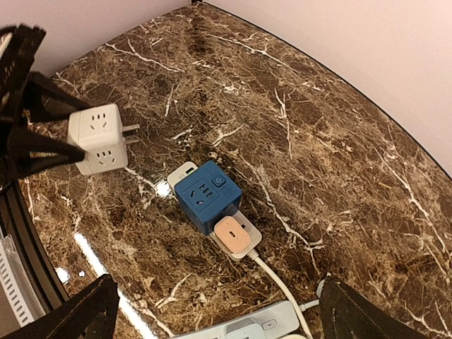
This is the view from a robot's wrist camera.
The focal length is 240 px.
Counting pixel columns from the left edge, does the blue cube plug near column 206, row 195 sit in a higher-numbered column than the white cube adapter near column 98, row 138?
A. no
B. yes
B
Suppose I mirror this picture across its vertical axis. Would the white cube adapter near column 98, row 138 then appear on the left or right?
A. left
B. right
B
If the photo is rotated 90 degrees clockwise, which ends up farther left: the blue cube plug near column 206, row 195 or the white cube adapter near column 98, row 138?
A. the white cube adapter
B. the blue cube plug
B
